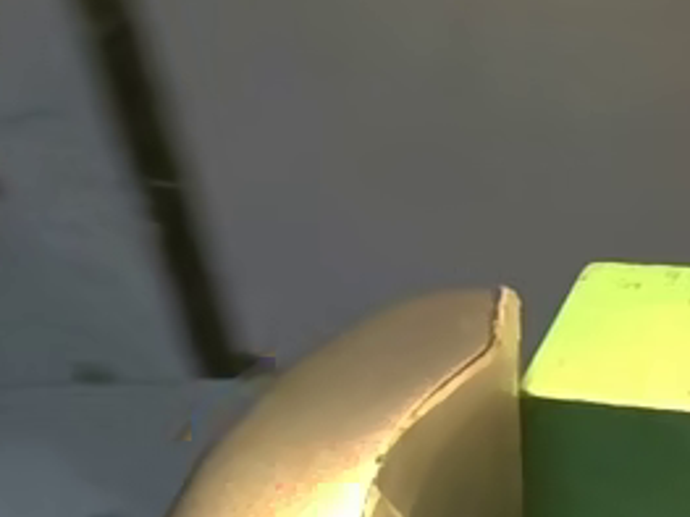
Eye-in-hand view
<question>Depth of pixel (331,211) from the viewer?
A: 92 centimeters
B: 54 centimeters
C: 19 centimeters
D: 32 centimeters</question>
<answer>D: 32 centimeters</answer>
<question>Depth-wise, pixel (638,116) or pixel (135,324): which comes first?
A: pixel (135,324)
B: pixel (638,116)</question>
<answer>B: pixel (638,116)</answer>
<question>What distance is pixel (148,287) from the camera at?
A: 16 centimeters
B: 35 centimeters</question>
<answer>B: 35 centimeters</answer>
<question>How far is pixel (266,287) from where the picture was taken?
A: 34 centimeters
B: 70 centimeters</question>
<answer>A: 34 centimeters</answer>
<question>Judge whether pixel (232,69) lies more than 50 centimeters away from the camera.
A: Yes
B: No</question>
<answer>B: No</answer>
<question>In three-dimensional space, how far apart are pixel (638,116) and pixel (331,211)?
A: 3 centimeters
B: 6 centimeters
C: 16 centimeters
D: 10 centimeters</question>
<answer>D: 10 centimeters</answer>
